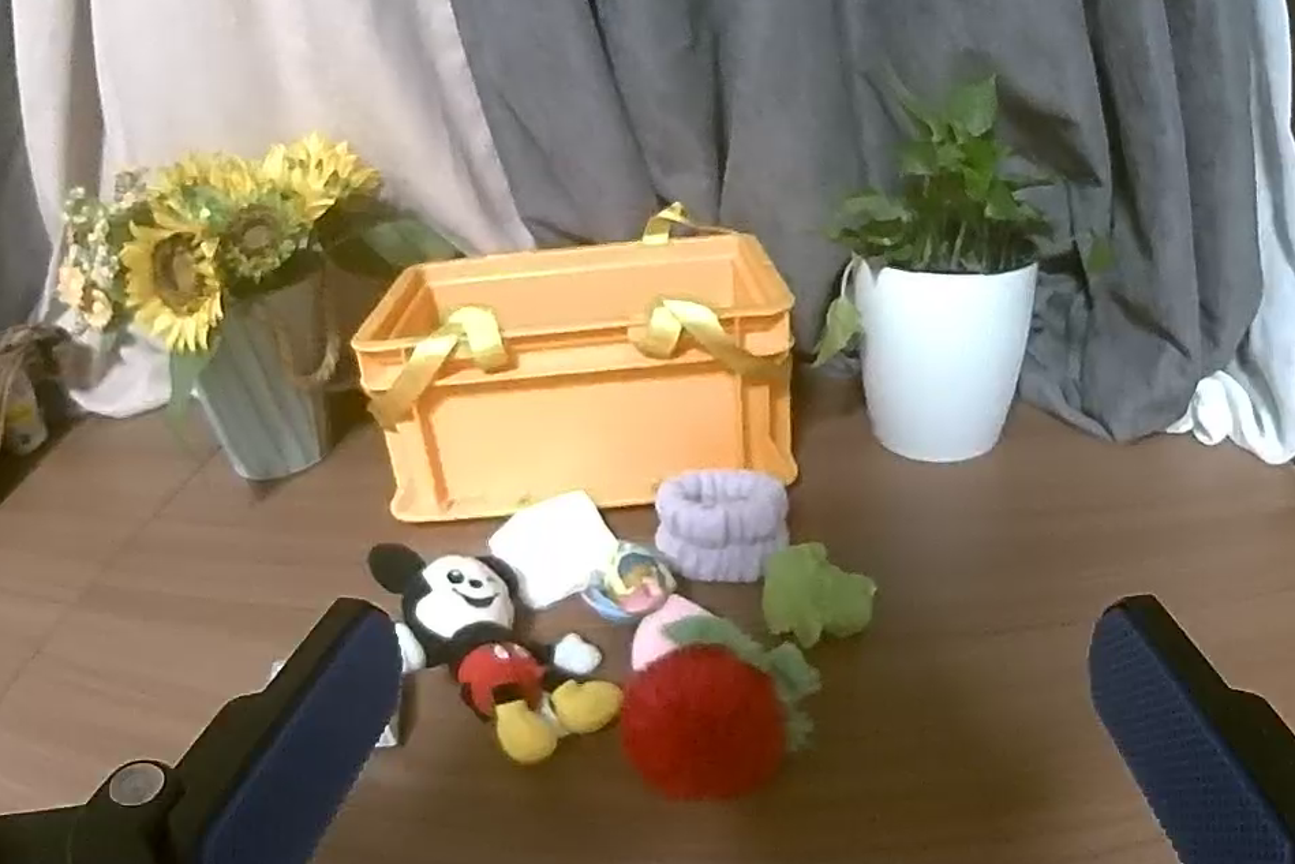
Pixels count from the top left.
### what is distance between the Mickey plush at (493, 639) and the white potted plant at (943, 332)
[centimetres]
The white potted plant at (943, 332) lies at a distance from the Mickey plush at (493, 639) of about 35.0 centimetres.

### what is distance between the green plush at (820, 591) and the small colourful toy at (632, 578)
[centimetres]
The small colourful toy at (632, 578) lies at a distance from the green plush at (820, 591) of about 10.1 centimetres.

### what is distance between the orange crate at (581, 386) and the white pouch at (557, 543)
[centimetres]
The white pouch at (557, 543) lies at a distance from the orange crate at (581, 386) of about 10.2 centimetres.

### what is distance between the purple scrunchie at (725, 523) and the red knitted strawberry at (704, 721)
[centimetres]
The red knitted strawberry at (704, 721) lies at a distance from the purple scrunchie at (725, 523) of about 15.3 centimetres.

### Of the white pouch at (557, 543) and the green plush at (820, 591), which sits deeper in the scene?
Between the white pouch at (557, 543) and the green plush at (820, 591), the object deeper in the scene is the white pouch.

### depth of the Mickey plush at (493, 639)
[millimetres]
Along the camera's viewing axis, the Mickey plush at (493, 639) is 404 millimetres out.

